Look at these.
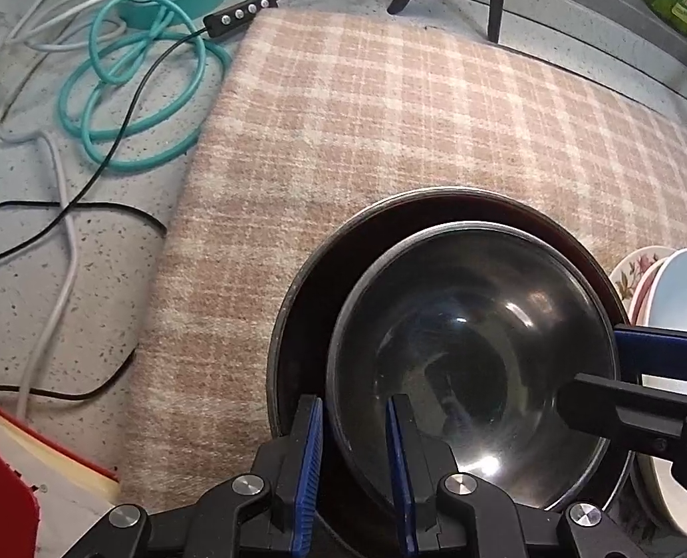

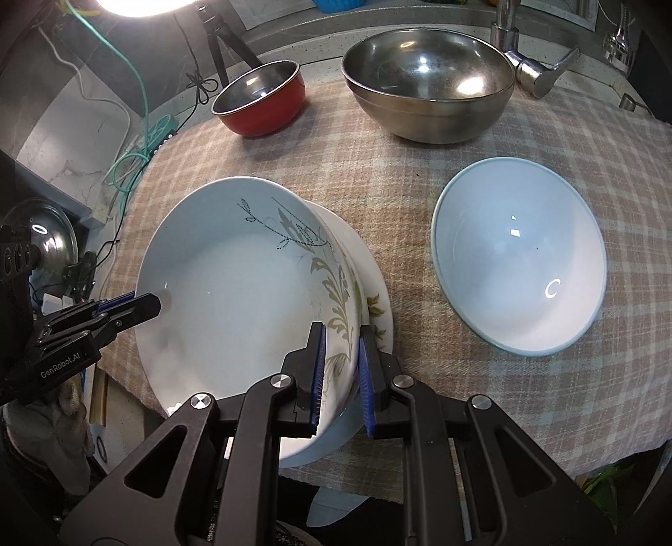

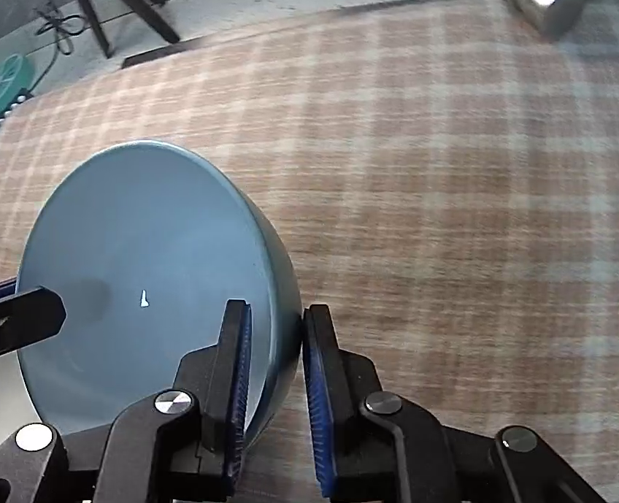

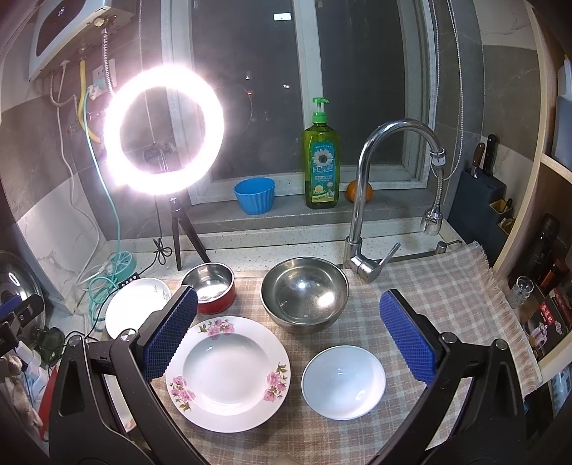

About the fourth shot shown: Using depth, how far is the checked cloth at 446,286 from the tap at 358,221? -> 260 mm
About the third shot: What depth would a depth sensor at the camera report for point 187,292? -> 153 mm
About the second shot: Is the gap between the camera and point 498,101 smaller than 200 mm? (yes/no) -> yes
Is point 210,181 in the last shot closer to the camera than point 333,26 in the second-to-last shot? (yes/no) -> no
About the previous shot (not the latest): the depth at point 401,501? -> 60 mm
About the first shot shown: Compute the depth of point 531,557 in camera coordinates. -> 60 mm
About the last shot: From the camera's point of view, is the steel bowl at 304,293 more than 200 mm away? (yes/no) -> yes
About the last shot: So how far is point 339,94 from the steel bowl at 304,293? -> 522 mm
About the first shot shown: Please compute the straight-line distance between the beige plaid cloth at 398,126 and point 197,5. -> 242 mm
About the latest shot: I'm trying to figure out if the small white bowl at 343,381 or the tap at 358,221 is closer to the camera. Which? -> the small white bowl
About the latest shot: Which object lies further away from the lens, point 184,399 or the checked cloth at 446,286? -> the checked cloth at 446,286
